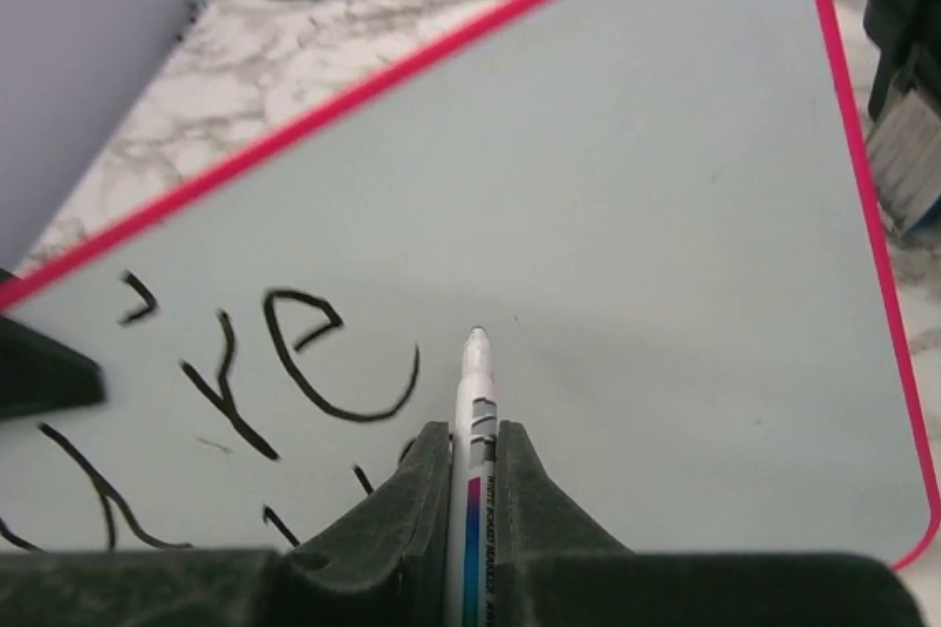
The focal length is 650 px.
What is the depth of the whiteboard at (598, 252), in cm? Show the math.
Physical span ≈ 26.2 cm
Edge pixels: (86, 245), (885, 257)
Apparent span = √((885 - 86)² + (257 - 245)²) = 799 px
Distance from the camera = focal length × physical span / apparent span = 650 × 26.2 / 799 = 21.3 cm
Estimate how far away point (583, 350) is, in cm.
22.3
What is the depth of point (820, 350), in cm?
24.9
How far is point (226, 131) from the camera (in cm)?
60.8
